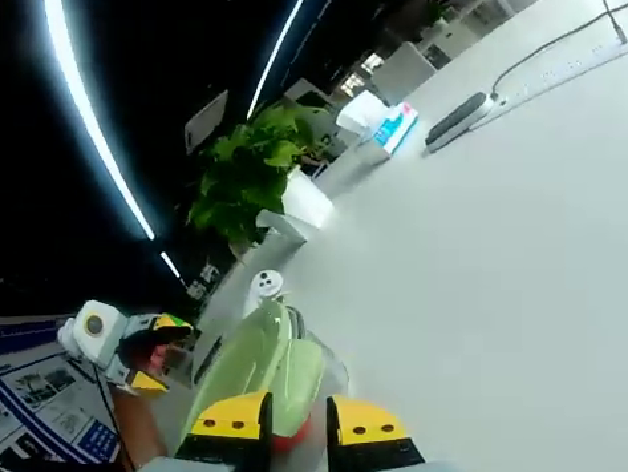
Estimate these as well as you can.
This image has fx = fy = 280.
Q1. Does the spot at pixel (506, 249) fall at a range of less than 6 centimeters from the camera?
A1. No.

Q2. i need the depth for the spot at pixel (526, 137)
Tell me briefly.
A2. 18.7 centimeters from the camera.

Q3. Depth estimate for the spot at pixel (462, 366), please. Tell me briefly.
A3. Roughly 12.3 centimeters from the viewpoint.

Q4. Verify: the spot at pixel (171, 233) has smaller depth from the camera than the spot at pixel (316, 322).
A4. No.

Q5. Quick one: depth of the spot at pixel (303, 115)? Tell me briefly.
A5. Close to 56.5 centimeters.

